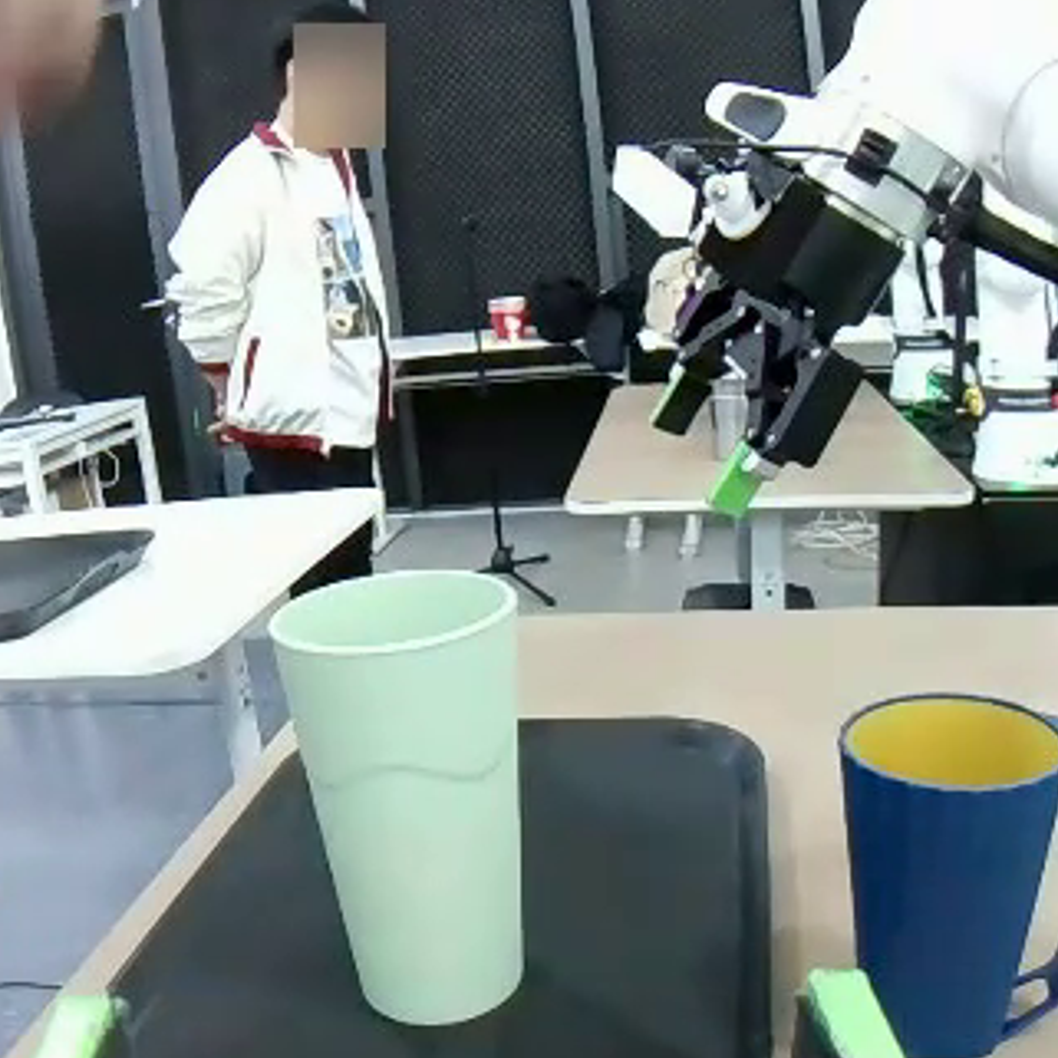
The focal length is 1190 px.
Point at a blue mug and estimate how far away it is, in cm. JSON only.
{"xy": [987, 812], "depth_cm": 34.3}
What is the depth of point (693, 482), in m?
1.751
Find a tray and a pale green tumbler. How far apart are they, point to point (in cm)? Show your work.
Tray: at (631, 1046), depth: about 42.5 cm
Pale green tumbler: at (403, 657), depth: about 38.0 cm
Offset across the image: about 16.4 cm
Depth offset = 42.5 - 38.0 = 4.5 cm
Straight-line distance = sqrt(offset across the image^2 + depth offset^2) = sqrt(16.4^2 + 4.5^2) = 17.0 cm
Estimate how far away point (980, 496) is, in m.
1.659
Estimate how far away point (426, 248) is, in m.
4.618
